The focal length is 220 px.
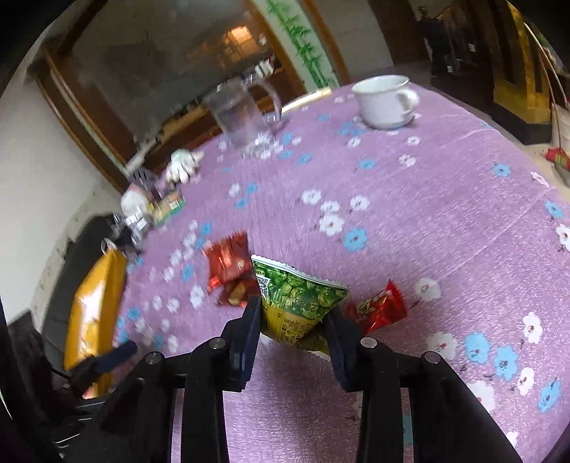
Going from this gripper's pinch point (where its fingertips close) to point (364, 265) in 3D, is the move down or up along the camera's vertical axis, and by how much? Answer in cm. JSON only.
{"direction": "up", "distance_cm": 2.1}

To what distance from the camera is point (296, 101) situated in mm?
448

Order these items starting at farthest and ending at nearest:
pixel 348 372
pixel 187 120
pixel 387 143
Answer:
pixel 187 120 > pixel 387 143 > pixel 348 372

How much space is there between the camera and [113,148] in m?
1.036

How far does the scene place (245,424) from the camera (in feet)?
0.383

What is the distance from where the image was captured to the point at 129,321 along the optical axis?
0.762ft

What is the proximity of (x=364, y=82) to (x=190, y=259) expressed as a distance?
1.172 ft

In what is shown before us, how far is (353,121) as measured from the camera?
305mm

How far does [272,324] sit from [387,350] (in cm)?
6.1

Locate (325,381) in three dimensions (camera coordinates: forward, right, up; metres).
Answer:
(0.118, 0.022, -0.086)

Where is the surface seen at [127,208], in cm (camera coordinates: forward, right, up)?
(45.8, -43.3, 9.9)

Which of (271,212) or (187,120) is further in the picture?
(187,120)

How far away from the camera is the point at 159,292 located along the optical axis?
10.03 inches

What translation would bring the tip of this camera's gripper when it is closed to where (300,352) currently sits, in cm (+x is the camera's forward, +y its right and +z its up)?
(1.0, 0.5, -3.7)

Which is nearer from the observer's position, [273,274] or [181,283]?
[273,274]

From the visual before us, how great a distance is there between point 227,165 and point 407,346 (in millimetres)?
426

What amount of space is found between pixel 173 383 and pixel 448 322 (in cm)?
14.7

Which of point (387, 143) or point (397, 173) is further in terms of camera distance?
point (387, 143)

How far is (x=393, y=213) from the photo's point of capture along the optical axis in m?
0.174

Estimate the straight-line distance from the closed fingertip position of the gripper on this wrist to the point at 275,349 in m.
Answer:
0.046

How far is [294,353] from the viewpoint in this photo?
140 mm

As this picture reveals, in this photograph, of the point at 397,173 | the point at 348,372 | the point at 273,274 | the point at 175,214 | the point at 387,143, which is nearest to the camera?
the point at 348,372

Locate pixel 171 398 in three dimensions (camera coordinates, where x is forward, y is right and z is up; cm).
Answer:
(5.7, -4.3, -5.5)

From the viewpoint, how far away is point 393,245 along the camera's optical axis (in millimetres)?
156

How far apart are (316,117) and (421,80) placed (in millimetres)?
3259

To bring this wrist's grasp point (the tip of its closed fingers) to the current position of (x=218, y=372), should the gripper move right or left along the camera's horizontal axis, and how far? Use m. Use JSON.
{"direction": "left", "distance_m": 0.027}

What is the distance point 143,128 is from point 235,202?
1503 millimetres
